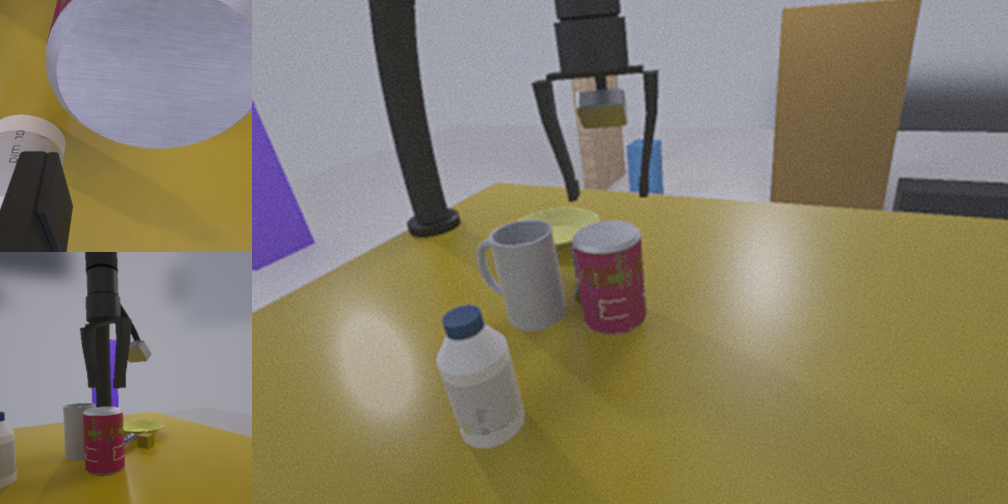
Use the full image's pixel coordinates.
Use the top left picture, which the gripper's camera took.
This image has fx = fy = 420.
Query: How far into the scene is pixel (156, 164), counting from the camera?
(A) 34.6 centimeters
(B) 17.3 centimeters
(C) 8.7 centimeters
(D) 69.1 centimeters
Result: A
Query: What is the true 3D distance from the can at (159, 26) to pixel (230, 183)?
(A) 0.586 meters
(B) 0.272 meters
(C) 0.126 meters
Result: B
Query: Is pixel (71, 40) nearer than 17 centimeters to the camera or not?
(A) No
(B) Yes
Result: B
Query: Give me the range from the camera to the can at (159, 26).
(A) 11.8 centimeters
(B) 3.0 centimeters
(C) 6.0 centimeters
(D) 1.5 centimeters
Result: A
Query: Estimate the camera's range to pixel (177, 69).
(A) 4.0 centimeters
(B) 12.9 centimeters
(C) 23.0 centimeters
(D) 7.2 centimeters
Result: B
